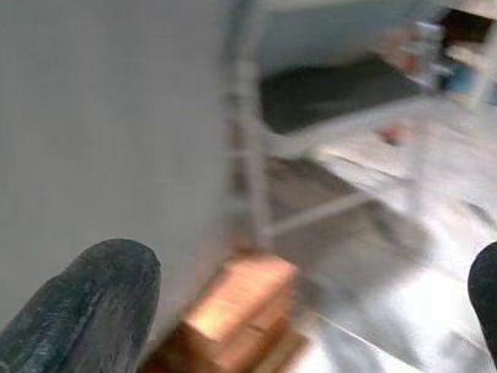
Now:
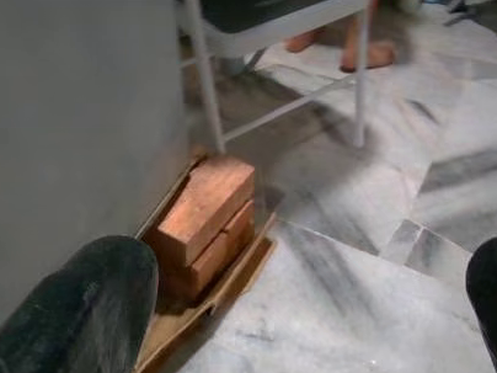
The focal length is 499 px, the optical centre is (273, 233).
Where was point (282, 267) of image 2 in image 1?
[314, 370]
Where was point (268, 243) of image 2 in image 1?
[302, 341]
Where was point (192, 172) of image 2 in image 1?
[227, 265]
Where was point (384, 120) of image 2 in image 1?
[439, 221]
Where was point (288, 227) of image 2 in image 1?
[326, 325]
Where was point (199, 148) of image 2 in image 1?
[239, 240]
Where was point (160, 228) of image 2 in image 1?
[188, 321]
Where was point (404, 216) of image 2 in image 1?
[452, 327]
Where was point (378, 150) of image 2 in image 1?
[430, 253]
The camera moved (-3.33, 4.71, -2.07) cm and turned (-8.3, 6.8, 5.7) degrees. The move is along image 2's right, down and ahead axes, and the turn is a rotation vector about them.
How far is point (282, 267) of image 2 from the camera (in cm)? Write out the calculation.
Same point in image 1: (314, 370)
Lens distortion: small
With the camera's turn undone = (314, 370) rotated by (8.3, -6.8, -5.7) degrees = (264, 293)
Shift in y = 293 − 267 = 26 px
Pixels from centre = 293 − 233 = 60 px
Depth = (focal length × move down − pixels from centre × move ahead) / shift = (499 × 4.71 − 60 × (-2.07)) / 26 = (2350.29 − (-124.2)) / 26 = 2474.49 / 26 = 95.2 cm
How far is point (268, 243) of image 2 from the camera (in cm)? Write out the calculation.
Same point in image 1: (302, 341)
Lens distortion: small
With the camera's turn undone = (302, 341) rotated by (8.3, -6.8, -5.7) degrees = (250, 267)
Shift in y = 267 − 243 = 24 px
Pixels from centre = 267 − 233 = 34 px
Depth = (focal length × move down − pixels from centre × move ahead) / shift = (499 × 4.71 − 34 × (-2.07)) / 24 = (2350.29 − (-70.38)) / 24 = 2420.67 / 24 = 100.9 cm
